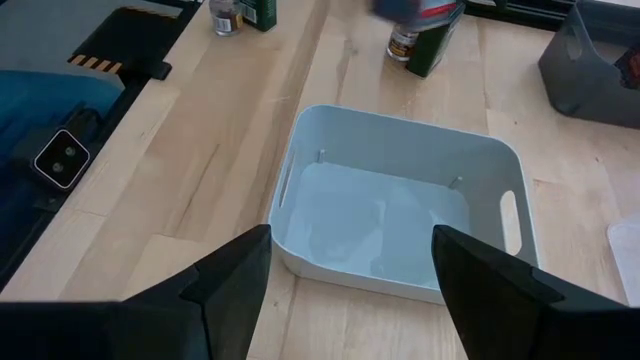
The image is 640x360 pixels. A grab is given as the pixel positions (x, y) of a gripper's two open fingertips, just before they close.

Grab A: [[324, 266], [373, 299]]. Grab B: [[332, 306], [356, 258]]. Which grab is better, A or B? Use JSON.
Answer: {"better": "B", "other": "finger_hits_object"}

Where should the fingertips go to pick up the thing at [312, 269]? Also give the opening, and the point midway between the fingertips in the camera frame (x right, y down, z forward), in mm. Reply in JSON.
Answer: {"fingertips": [[362, 302], [367, 269]], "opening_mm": 27, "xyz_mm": [34, 83, 258]}

